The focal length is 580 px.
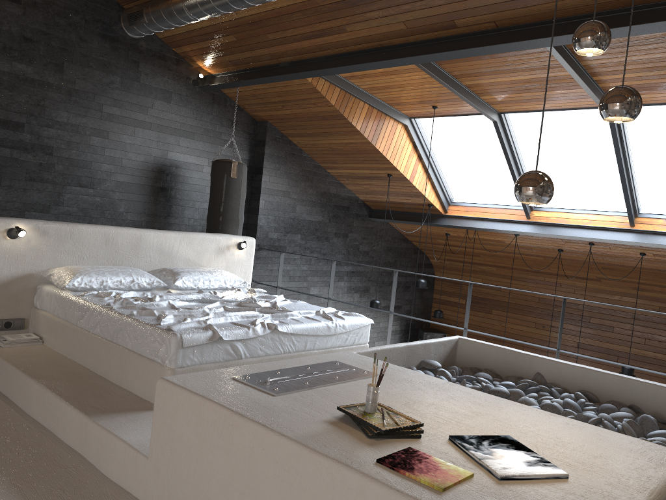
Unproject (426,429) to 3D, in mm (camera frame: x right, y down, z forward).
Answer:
(362, 700, 2238)

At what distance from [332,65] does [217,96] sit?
222 cm

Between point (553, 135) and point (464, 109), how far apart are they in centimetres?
109

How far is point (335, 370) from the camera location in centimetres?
296

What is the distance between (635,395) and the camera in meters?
3.55

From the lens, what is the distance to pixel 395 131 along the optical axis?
25.0 ft

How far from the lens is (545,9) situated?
419 cm

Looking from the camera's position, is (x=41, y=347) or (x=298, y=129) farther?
(x=298, y=129)

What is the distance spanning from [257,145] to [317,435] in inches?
248

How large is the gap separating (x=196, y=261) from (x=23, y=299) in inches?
62.5

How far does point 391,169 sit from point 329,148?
35.7 inches

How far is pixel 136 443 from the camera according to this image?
2.73 meters

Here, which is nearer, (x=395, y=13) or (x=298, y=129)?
(x=395, y=13)

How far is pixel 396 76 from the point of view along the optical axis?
637 cm

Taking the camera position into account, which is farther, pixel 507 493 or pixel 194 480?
pixel 194 480

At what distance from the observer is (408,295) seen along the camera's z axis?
10.7 meters

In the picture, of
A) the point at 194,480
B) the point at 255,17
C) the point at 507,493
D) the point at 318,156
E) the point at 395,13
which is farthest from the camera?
the point at 318,156

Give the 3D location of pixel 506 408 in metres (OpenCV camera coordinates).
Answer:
(0.79, 0.73, 2.64)

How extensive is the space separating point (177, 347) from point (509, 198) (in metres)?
6.03

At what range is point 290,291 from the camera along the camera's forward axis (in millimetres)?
8438

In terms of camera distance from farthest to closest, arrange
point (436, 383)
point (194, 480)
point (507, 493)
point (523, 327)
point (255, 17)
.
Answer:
point (523, 327)
point (255, 17)
point (436, 383)
point (194, 480)
point (507, 493)

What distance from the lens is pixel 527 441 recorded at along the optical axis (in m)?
2.22

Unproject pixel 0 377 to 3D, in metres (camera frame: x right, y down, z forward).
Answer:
(-2.21, 0.86, 3.83)
